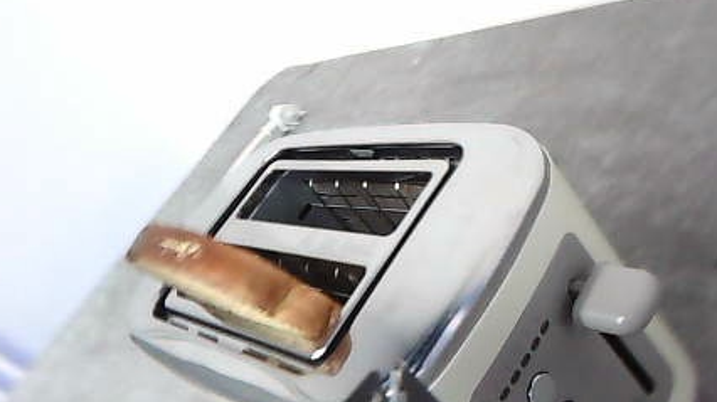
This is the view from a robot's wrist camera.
### 8 centimeters wide hole, the lever at (618, 300) pass or not
Reply YES or NO.
YES

### Estimate depth: the bread. Measure in cm.
29.1 centimeters

### From where this photo was taken, how far away is the toaster? Measure in cm.
26.8 centimeters

